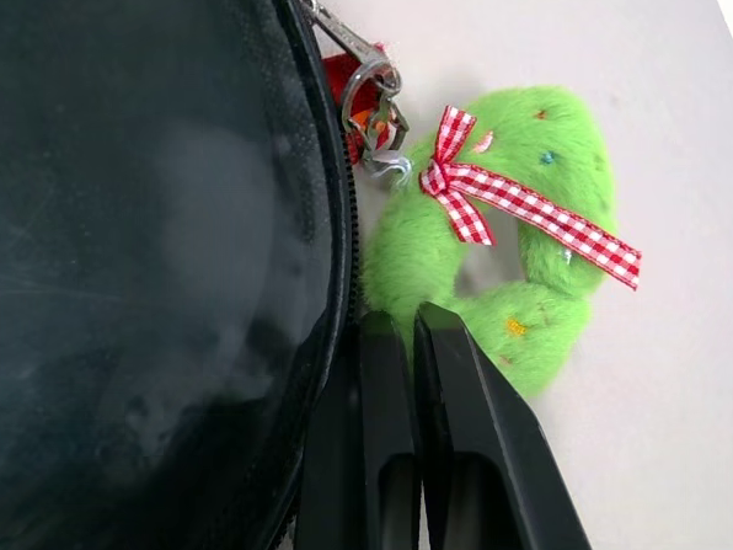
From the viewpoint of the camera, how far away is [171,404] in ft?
0.29

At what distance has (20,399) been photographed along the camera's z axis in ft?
0.26

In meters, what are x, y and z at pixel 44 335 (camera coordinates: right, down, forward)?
(-0.055, 0.010, 0.081)

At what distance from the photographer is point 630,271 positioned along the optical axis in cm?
11.4

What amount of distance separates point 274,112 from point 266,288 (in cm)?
3.6

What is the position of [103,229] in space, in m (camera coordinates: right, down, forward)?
(-0.048, -0.008, 0.088)

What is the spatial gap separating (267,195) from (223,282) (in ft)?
0.06

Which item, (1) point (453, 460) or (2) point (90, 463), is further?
(2) point (90, 463)

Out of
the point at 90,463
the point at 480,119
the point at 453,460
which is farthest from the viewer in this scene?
the point at 480,119

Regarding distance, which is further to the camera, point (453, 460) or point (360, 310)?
point (360, 310)

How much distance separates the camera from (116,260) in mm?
88

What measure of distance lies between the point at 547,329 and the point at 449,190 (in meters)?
0.04

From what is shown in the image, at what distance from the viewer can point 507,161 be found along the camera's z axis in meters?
0.11

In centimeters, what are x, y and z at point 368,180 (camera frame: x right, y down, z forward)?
(0.0, -2.1, 10.7)

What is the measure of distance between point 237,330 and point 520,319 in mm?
63

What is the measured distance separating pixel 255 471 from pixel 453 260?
59 millimetres

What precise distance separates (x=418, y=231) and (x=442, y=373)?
3.7cm

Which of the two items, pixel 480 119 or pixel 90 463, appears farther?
pixel 480 119

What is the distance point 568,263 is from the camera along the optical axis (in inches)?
4.29

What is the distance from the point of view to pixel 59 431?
81 mm

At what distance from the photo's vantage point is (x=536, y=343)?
113 millimetres

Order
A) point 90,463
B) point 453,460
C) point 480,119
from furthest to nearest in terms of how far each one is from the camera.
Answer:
point 480,119
point 90,463
point 453,460

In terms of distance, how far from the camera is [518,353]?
109 mm
